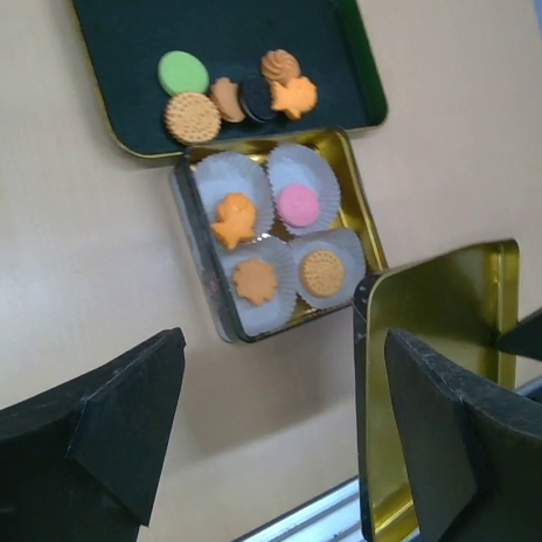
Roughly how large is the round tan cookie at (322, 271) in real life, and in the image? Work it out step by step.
Physical size: about 4.7 cm
Edges: (322, 250), (322, 297)
Apparent size = 297 - 250 = 47 px
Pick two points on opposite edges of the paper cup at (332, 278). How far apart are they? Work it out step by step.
Physical size: about 7.7 cm
Edges: (324, 232), (337, 306)
Apparent size = sqrt((337 - 324)^2 + (306 - 232)^2) = 75 px
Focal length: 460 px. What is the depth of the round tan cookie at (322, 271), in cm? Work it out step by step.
Depth = focal length * physical size / apparent size = 460 * 4.7 / 47 = 46.0 cm
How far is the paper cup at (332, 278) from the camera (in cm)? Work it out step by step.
Depth = focal length * physical size / apparent size = 460 * 7.7 / 75 = 47.2 cm
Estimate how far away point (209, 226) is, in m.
0.376
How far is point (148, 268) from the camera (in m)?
0.395
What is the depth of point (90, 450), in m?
0.087
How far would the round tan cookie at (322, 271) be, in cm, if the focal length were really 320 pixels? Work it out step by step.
Depth = focal length * physical size / apparent size = 320 * 4.7 / 47 = 32.0 cm
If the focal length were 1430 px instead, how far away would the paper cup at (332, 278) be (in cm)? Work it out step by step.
Depth = focal length * physical size / apparent size = 1430 * 7.7 / 75 = 146.8 cm
